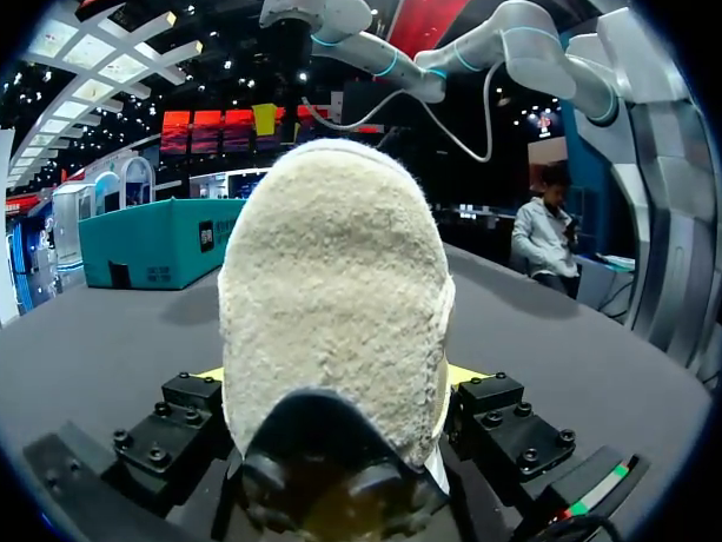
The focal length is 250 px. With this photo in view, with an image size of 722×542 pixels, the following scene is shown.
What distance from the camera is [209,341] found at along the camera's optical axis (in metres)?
0.19

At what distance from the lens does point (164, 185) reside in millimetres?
3878

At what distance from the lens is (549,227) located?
1260 mm

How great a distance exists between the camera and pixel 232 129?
395.0 centimetres

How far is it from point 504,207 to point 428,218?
2.87 metres

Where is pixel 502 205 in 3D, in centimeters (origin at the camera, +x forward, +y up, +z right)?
(237.1, 72.2, 156.2)

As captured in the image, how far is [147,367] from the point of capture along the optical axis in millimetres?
137

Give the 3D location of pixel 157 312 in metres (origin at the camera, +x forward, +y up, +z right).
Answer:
(0.231, -0.052, -0.253)

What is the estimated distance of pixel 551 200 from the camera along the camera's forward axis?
4.037 feet

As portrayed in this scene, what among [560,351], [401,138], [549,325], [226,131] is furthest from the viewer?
[226,131]

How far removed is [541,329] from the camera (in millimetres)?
212

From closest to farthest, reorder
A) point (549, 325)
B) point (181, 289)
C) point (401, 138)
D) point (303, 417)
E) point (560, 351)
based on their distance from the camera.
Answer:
point (303, 417), point (560, 351), point (549, 325), point (181, 289), point (401, 138)

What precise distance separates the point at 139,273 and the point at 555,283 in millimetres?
1727

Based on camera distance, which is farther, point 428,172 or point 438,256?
point 428,172

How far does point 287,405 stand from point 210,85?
5.93 meters

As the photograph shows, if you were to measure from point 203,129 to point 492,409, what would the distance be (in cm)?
577.3

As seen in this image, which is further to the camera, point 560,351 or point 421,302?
point 560,351

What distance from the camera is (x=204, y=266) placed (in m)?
0.39

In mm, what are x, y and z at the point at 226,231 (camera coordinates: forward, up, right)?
(485, 87, -293)

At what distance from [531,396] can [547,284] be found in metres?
1.43

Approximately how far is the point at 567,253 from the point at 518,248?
352 millimetres

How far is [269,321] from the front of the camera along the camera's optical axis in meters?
0.06

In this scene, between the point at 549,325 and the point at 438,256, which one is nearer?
the point at 438,256
